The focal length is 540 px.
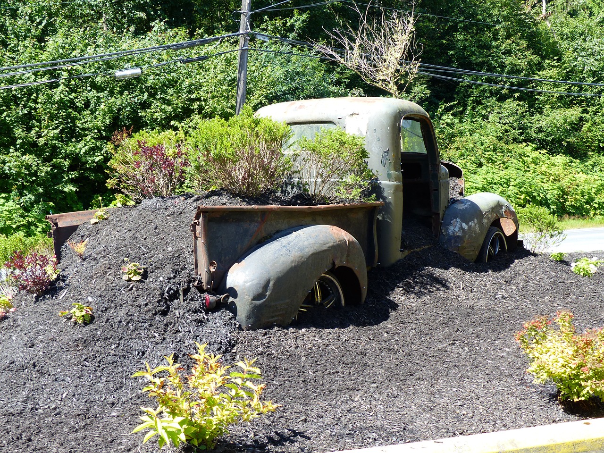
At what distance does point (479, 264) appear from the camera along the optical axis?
680 cm

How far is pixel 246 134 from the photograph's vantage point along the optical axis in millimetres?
4906

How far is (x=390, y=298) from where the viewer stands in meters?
5.45

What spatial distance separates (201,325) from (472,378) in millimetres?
2140

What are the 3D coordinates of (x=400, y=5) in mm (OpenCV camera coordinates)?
(4314, -9646, 23484)

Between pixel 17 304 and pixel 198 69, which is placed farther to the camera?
pixel 198 69

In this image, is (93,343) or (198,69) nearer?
(93,343)

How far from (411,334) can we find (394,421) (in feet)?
4.87

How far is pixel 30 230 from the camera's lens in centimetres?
1059

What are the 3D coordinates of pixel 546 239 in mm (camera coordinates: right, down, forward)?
(4812, 246, 10586)

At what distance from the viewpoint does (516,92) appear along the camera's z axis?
23609 millimetres

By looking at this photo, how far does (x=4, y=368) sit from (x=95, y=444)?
3.95 ft

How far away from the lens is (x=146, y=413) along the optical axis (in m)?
2.94

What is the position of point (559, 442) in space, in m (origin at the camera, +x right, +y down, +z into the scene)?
(1.53, 1.28, 3.20)

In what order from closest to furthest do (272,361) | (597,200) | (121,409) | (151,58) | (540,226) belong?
1. (121,409)
2. (272,361)
3. (540,226)
4. (151,58)
5. (597,200)

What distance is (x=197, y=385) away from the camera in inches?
113

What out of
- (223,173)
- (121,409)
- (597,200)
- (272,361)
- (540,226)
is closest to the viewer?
(121,409)

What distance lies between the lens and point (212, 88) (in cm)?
1271

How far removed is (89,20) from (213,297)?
49.2ft

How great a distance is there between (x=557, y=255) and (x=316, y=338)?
4.93 m

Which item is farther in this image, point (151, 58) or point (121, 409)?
point (151, 58)

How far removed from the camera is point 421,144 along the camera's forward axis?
22.0 ft

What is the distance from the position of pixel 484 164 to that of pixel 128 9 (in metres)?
12.8
